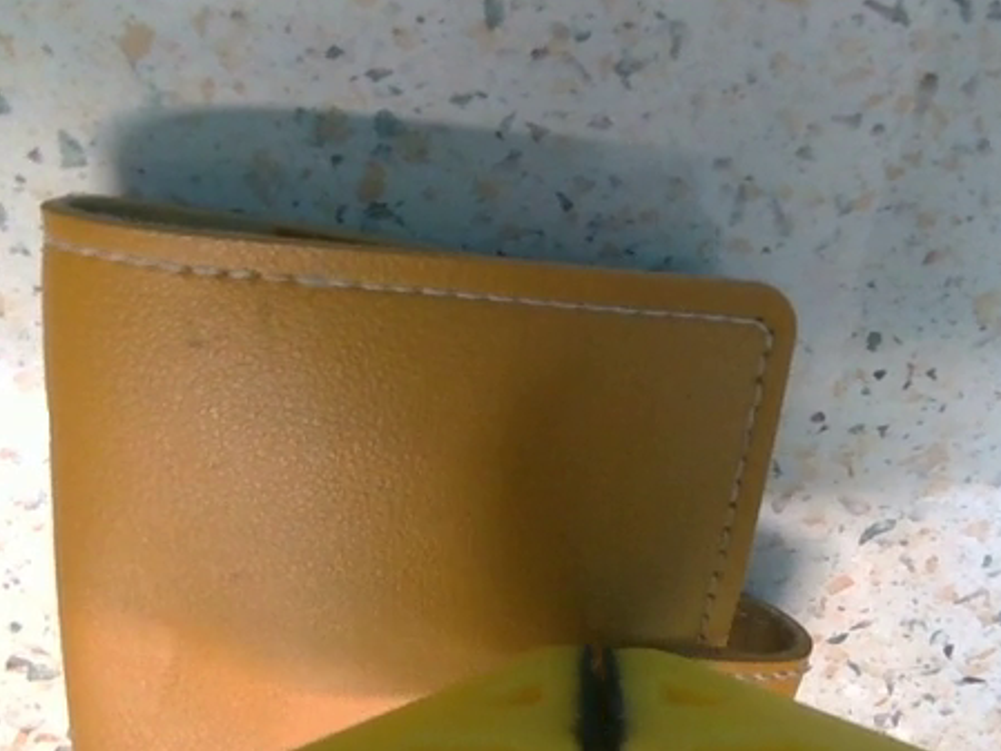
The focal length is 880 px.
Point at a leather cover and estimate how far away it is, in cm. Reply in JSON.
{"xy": [364, 471], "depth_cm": 8.7}
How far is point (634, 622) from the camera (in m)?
0.097
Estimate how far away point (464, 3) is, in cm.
8.9
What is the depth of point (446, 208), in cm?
9.6
